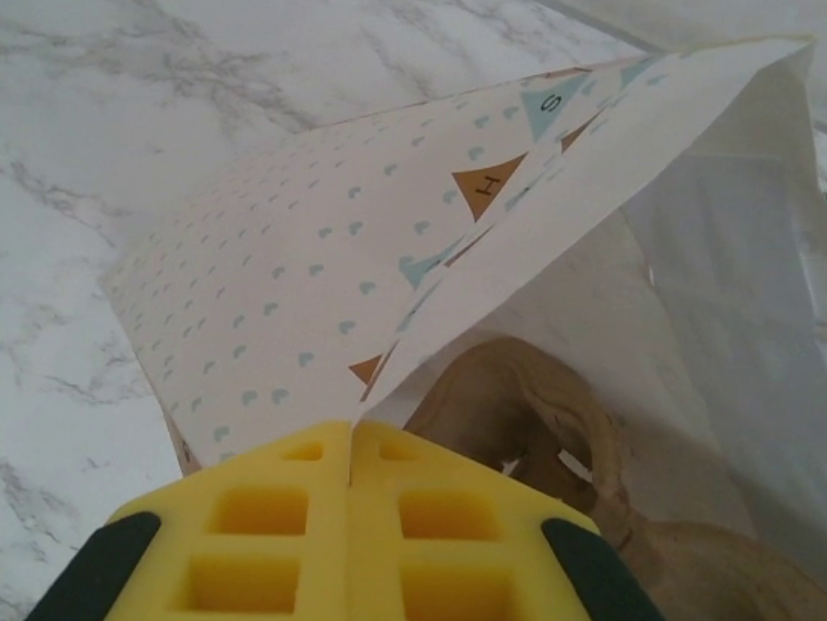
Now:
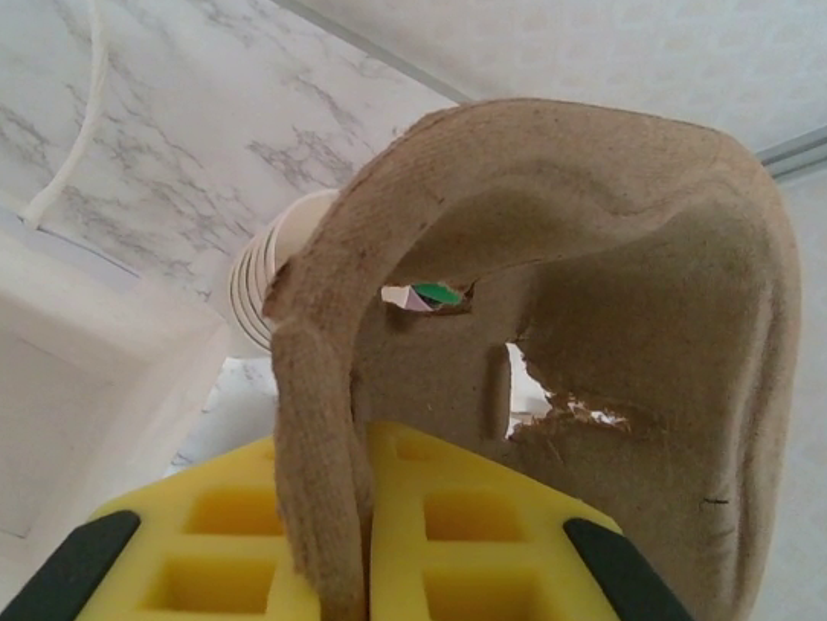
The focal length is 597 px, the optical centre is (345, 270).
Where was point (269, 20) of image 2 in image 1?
[558, 32]
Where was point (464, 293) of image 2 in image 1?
moved
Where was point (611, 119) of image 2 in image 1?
moved
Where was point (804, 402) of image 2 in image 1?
out of view
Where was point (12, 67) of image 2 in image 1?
[340, 104]
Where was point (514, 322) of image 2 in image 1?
moved
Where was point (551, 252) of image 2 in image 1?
moved
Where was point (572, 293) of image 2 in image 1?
moved
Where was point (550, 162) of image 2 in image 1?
moved
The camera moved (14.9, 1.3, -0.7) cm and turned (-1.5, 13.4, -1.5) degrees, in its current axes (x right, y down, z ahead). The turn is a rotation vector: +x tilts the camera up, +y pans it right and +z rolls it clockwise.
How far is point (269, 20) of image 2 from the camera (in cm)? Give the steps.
Same point in image 1: (558, 32)
Lens distortion: small
Without the rotation = (558, 32) rotated by (1.5, -13.4, 1.5) degrees = (418, 31)
Shift in x = 418 − 269 = 149 px
Pixels from centre = 418 − 345 = 73 px
Depth = (focal length × move right − pixels from centre × move ahead) / shift = (597 × 14.9 − 73 × (-0.7)) / 149 = (8895.3 − (-51.1)) / 149 = 8946.4 / 149 = 60.0 cm
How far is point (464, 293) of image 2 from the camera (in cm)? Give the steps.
Same point in image 1: it moved, so can't triangulate
Depth ≈ 11.5 cm
